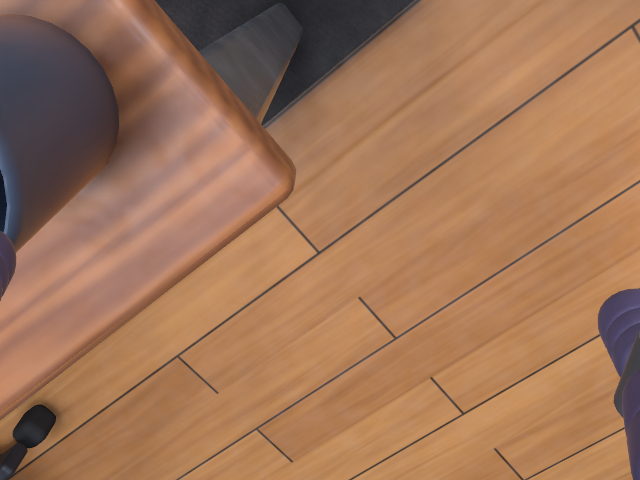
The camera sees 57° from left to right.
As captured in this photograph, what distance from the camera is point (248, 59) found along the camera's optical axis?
447 millimetres

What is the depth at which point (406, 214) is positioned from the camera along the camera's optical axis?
3.496 feet

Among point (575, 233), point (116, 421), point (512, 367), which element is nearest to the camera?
point (575, 233)

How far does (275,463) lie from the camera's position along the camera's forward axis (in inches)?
51.84

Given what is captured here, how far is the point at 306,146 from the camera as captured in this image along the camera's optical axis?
1017 mm

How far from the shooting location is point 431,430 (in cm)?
126.9

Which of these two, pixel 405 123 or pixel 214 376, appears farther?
pixel 214 376

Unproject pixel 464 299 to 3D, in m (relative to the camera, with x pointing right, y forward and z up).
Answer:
(0.276, 1.135, -0.114)

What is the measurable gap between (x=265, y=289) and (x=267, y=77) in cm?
70.8

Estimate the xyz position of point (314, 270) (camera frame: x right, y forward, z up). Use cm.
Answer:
(-1.0, 111.6, -5.7)

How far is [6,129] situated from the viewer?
167 millimetres

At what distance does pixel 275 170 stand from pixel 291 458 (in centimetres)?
116.3

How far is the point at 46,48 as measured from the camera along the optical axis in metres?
0.21

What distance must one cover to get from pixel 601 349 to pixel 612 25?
613 millimetres

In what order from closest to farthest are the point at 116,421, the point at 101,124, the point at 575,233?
the point at 101,124, the point at 575,233, the point at 116,421

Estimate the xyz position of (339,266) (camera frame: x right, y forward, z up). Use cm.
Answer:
(3.6, 111.1, -4.9)

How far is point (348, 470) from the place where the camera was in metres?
1.32

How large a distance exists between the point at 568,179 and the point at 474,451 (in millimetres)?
628

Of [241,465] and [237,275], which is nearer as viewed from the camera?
[237,275]

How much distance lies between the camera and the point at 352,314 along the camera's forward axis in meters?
1.15

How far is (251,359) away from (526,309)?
54.9cm

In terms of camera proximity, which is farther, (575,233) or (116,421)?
(116,421)

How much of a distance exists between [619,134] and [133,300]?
946 millimetres
